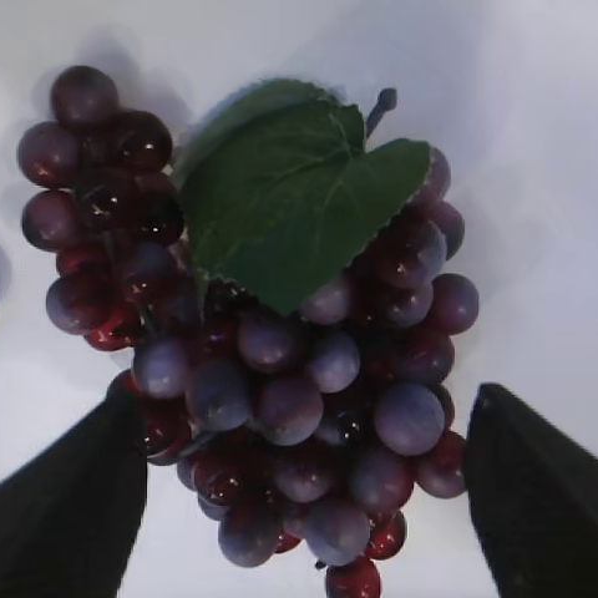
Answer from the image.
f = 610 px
- Across the image, toward the green leaf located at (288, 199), which way does the grape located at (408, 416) need to go? Left or right?
(A) right
(B) left
- B
- Please say whether the grape is narrow enough for gripper fingers that open to 4 centimetres.
(A) No
(B) Yes
- B
- in the picture, is the grape down or up relative to the green leaf?
(A) up
(B) down
- B
